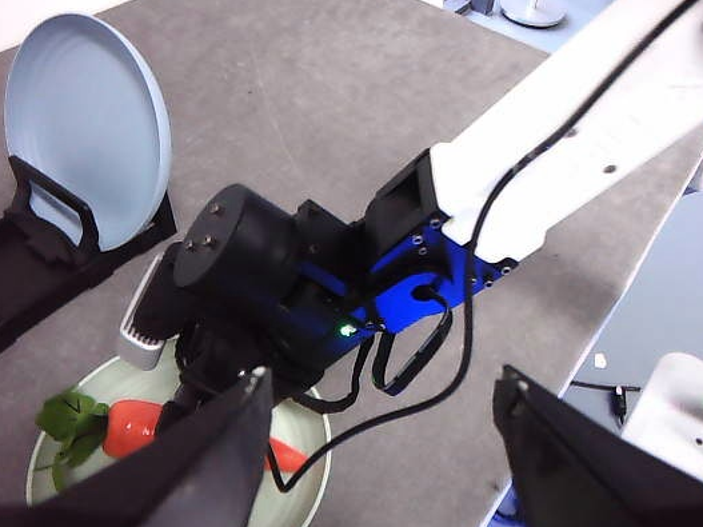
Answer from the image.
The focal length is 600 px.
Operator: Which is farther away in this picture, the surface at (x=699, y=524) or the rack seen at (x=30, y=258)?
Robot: The rack seen at (x=30, y=258).
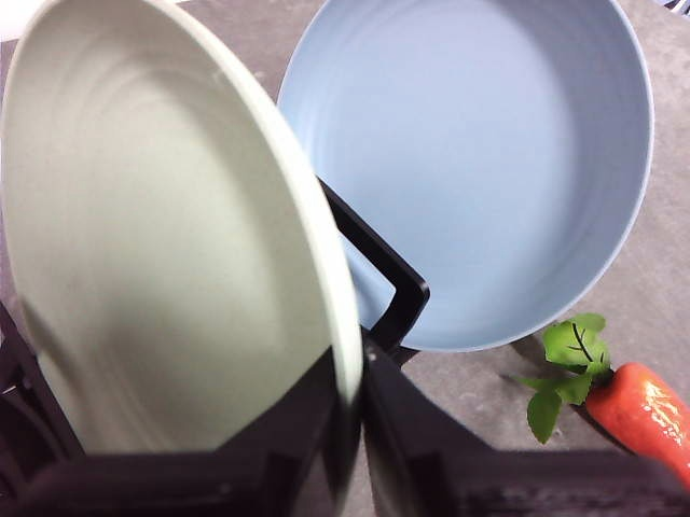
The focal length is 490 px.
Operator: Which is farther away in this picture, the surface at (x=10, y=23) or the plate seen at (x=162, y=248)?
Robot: The surface at (x=10, y=23).
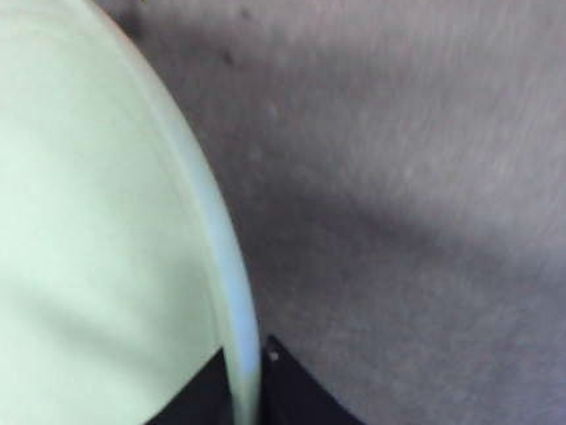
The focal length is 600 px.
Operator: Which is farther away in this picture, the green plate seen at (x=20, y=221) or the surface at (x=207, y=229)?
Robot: The green plate seen at (x=20, y=221).
